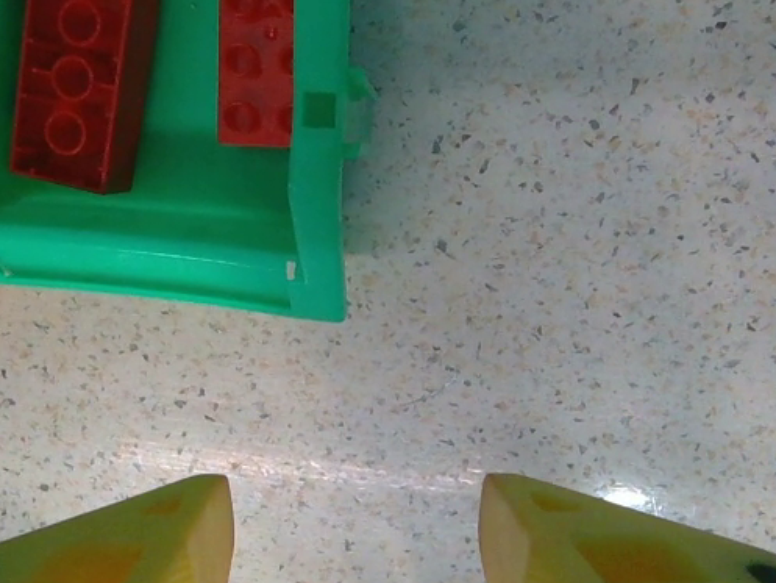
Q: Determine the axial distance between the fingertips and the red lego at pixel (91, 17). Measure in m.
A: 0.125 m
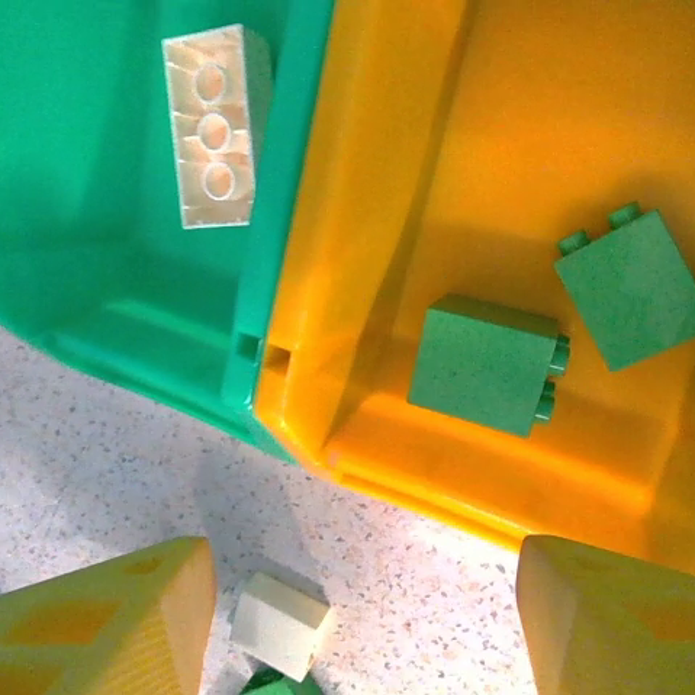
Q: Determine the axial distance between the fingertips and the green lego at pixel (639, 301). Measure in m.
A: 0.086 m
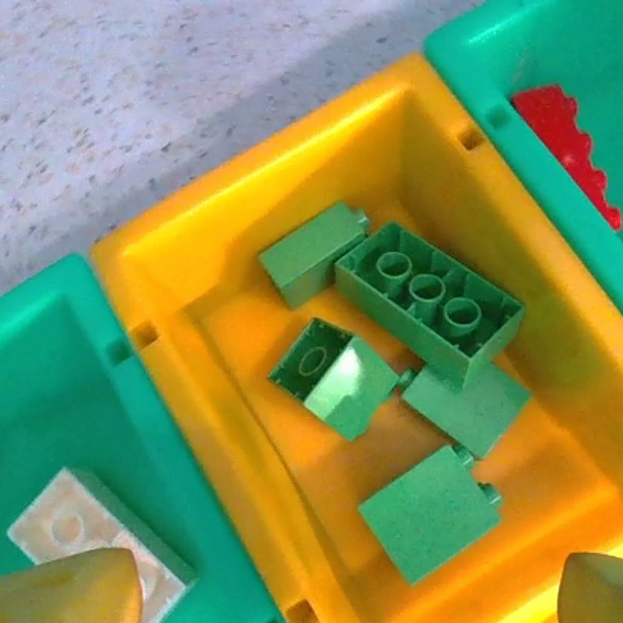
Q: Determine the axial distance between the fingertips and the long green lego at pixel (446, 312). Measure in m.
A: 0.128 m
